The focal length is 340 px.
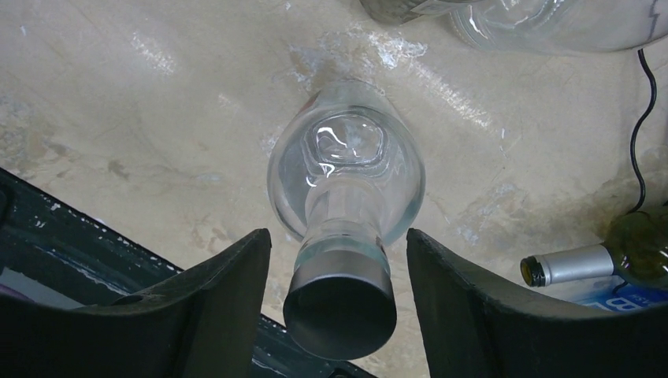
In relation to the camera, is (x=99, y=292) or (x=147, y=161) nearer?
(x=147, y=161)

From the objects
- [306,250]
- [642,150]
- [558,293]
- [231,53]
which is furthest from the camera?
[558,293]

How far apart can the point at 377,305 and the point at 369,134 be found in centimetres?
9.7

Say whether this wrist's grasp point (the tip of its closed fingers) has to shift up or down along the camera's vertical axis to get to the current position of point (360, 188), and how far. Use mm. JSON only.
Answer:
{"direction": "up", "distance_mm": 28}

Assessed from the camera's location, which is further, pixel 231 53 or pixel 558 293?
pixel 558 293

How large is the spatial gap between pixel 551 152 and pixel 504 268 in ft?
0.44

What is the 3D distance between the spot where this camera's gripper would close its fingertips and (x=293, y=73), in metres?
0.20

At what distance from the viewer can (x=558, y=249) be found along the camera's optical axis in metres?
0.36

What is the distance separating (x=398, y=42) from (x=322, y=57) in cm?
6.6

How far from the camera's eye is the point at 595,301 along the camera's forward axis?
0.36 meters

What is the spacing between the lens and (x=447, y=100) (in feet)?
1.00

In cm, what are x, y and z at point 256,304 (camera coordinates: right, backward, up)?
(-3.0, -12.0, -3.9)

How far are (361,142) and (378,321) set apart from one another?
9.5 centimetres

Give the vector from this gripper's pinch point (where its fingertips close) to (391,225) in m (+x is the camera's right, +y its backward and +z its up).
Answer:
(0.028, -0.028, 0.010)

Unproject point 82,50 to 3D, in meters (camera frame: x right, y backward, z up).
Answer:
(-0.227, -0.297, 0.126)

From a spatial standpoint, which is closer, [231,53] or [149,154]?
[231,53]

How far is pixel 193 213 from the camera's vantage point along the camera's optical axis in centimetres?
35.8

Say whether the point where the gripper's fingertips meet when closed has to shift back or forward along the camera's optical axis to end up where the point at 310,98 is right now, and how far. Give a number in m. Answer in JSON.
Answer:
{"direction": "forward", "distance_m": 0.160}

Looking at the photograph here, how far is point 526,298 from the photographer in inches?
2.99

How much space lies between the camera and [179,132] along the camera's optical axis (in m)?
0.32

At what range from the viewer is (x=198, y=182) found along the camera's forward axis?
344 millimetres

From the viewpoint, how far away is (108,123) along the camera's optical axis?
0.32 m

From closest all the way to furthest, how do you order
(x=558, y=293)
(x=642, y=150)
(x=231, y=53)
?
(x=231, y=53) < (x=642, y=150) < (x=558, y=293)

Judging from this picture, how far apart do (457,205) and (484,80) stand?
0.398 feet

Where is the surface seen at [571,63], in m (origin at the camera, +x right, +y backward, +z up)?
(0.199, -0.291, 0.112)

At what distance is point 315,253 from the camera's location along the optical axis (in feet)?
0.34

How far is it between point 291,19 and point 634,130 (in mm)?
315
